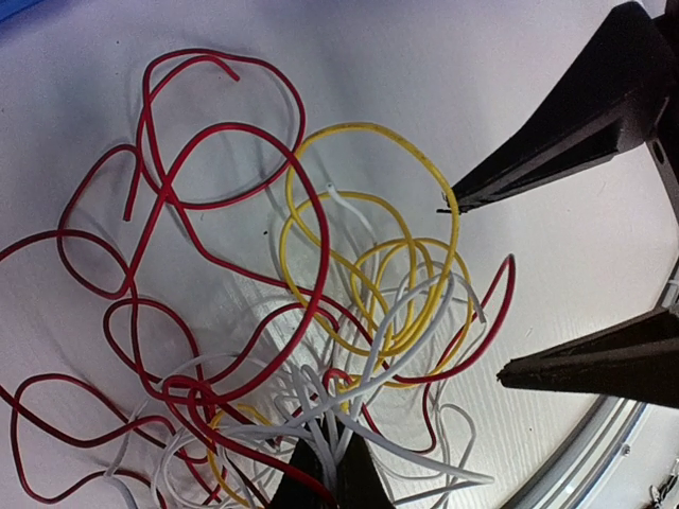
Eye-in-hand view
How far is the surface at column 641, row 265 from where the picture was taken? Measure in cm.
23.0 cm.

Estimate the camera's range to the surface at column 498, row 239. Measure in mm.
157 mm.

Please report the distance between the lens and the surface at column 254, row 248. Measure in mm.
118 mm.

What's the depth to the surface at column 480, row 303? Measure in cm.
15.4 cm.

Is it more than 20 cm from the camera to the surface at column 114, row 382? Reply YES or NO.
NO.

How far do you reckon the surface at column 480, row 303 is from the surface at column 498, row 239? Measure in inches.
1.2 in.

